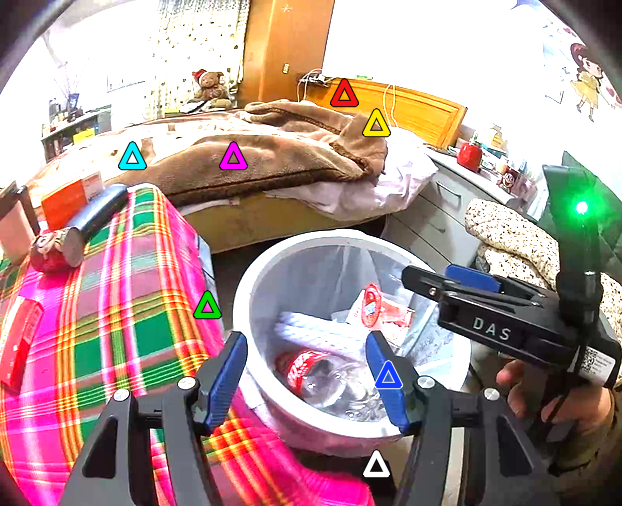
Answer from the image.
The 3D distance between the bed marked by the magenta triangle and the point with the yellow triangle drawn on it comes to 1.027 metres.
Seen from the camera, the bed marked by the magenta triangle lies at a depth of 0.560 metres.
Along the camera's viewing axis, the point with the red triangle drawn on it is 1.323 metres out.
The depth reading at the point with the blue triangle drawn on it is 0.084 metres.
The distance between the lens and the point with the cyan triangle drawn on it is 0.640 metres.
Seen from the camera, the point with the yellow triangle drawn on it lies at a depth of 1.162 metres.
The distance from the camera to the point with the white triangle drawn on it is 0.232 metres.
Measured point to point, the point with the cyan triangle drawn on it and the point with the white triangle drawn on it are 1.104 metres apart.
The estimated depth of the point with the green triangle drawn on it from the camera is 0.311 metres.
